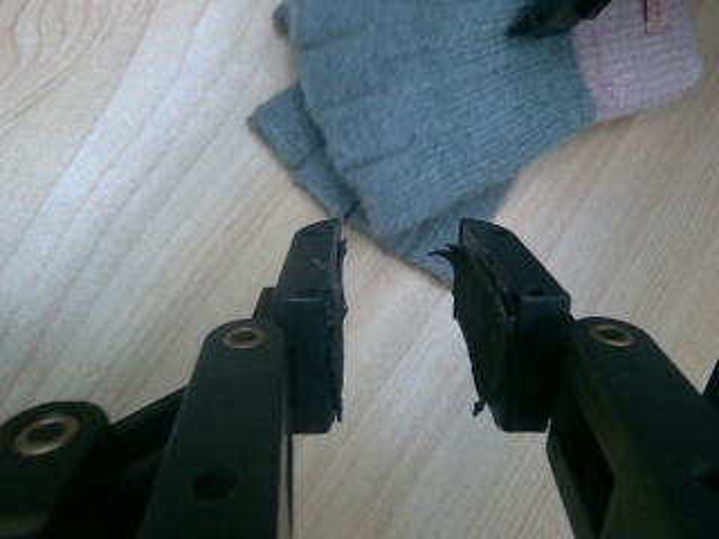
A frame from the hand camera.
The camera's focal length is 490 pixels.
[request] When you look at this picture and think about how far things are from the camera, which would you say is nearer, point column 349, row 362 or point column 293, row 351?
[reply] point column 293, row 351
[request] Distance, point column 419, row 183 to point column 311, row 340 in inches? No need to be exact. Spell it out.
[reply] four inches
[request] Can you measure point column 261, row 405 to point column 645, row 396 in inches? No need to be exact. Spell it out.
[reply] two inches
[request] I need the actual distance from point column 293, row 351 to point column 349, row 362, not the on-screen one. In inches, please. No need to be exact. Spell it out.
[reply] three inches
[request] Camera distance of point column 311, row 340 in inches? No need to be exact. Spell it out.
[reply] three inches
[request] What is the distance between the camera and point column 419, row 183 in inches? No need to be exact. Spell it out.
[reply] six inches
